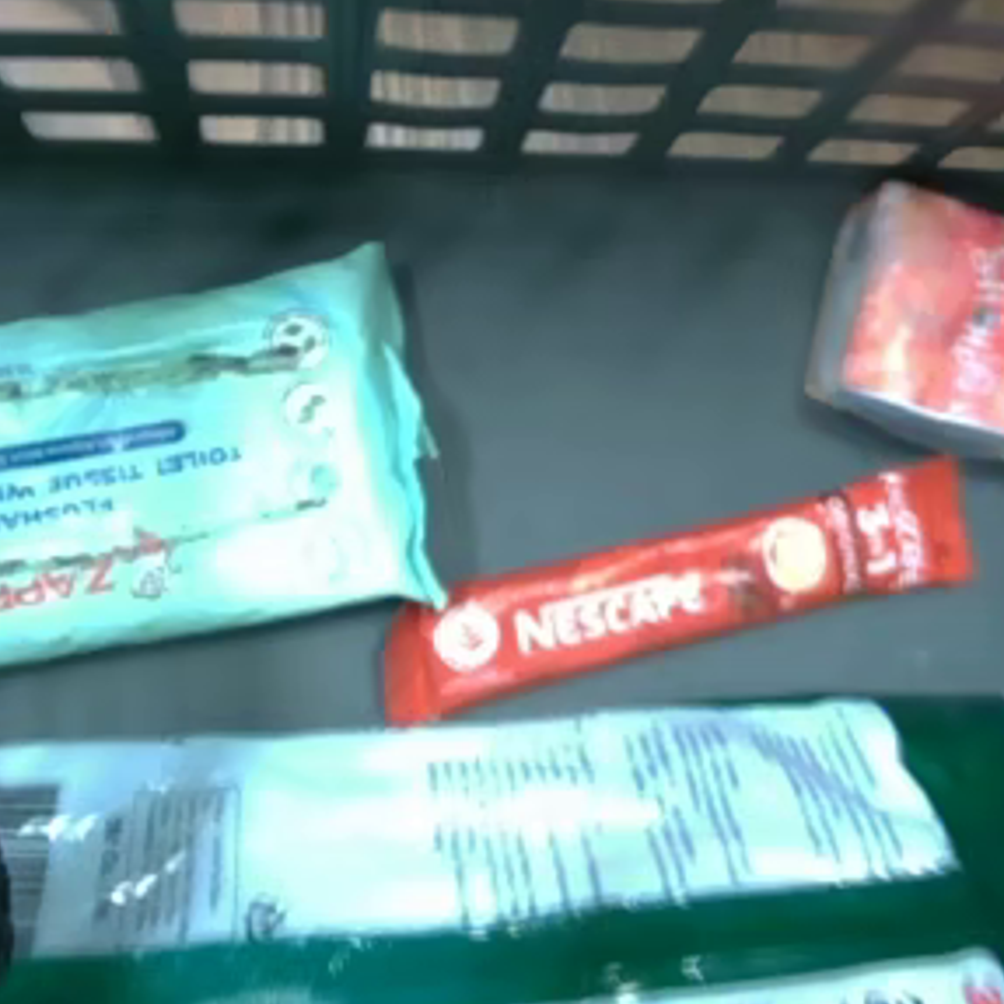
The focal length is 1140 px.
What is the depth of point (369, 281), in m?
0.260
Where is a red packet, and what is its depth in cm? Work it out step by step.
Location: (533, 627)
Edge pixels: (386, 666), (958, 518)
Size in pixels = √((958 − 386)² + (666 − 518)²) = 591 px
Real size ≈ 15.0 cm
Depth = focal length × real size / size in pixels = 1140 × 15.0 / 591 = 28.9 cm
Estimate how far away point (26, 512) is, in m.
0.233
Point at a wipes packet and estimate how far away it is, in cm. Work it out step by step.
Location: (127, 474)
Edge pixels: (96, 312), (154, 639)
Size in pixels = √((154 − 96)² + (639 − 312)²) = 332 px
Real size ≈ 7.1 cm
Depth = focal length × real size / size in pixels = 1140 × 7.1 / 332 = 24.4 cm
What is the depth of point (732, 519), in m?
0.280
